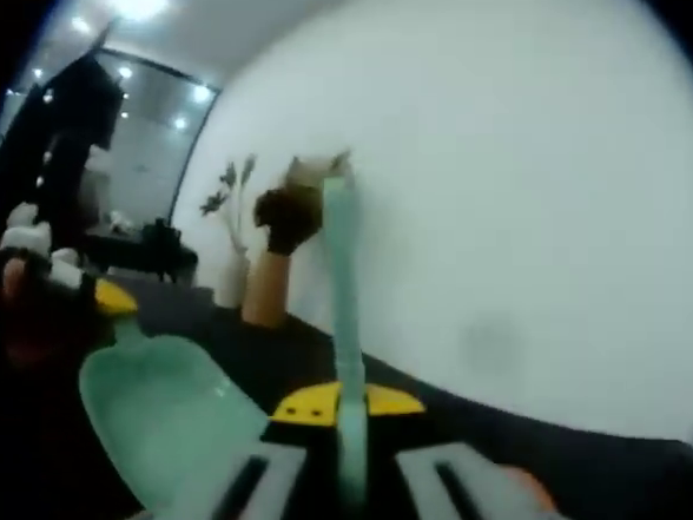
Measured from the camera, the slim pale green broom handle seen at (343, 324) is 0.082 metres away.
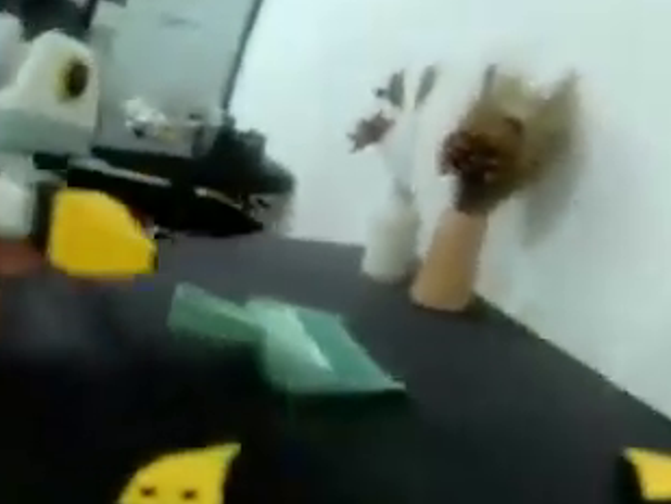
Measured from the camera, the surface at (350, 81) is 1.186 metres away.
